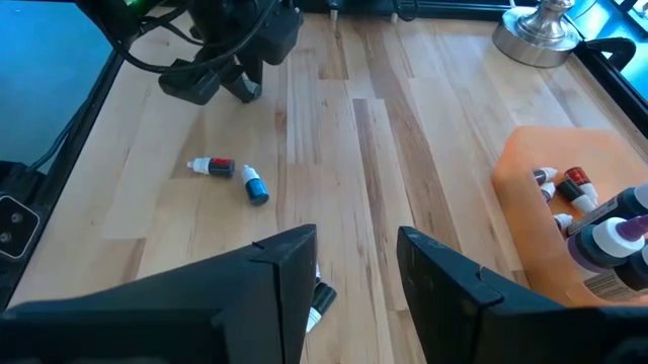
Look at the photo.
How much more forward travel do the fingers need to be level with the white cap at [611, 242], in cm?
About 11.7 centimetres.

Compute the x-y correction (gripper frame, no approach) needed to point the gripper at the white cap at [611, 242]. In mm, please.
Right 199 millimetres and down 70 millimetres.

